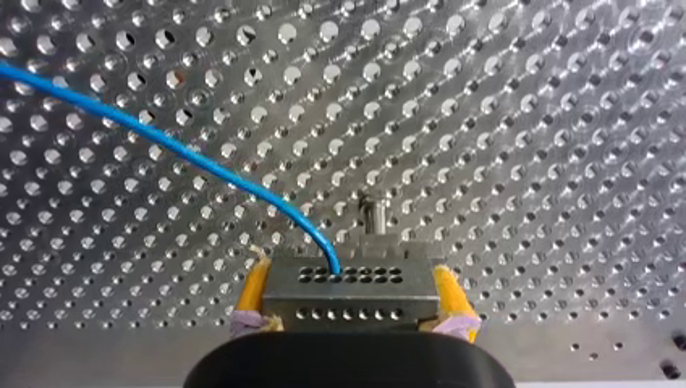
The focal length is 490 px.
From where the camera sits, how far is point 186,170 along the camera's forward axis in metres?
0.28

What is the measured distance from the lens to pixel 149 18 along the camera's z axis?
0.774 ft

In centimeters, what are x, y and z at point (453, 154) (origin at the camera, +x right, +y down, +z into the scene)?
(6.0, -2.9, 26.8)

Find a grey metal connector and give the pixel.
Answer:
[348,275]

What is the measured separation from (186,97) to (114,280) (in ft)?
0.48

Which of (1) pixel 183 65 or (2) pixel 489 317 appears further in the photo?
(2) pixel 489 317

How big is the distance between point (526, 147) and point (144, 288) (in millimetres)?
256

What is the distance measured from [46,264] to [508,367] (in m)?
0.33

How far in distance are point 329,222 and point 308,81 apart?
89 mm

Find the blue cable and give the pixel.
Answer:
(170,146)

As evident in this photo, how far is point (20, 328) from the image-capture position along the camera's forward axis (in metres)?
0.35

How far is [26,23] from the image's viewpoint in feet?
0.78

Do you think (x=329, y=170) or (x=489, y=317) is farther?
(x=489, y=317)

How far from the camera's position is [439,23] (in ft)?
0.76

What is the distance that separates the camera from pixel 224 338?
1.150 feet

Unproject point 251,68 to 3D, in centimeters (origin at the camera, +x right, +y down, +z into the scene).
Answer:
(-4.7, -7.0, 24.7)

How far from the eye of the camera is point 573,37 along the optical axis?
234mm

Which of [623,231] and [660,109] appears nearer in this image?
[660,109]

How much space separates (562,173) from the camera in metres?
0.27
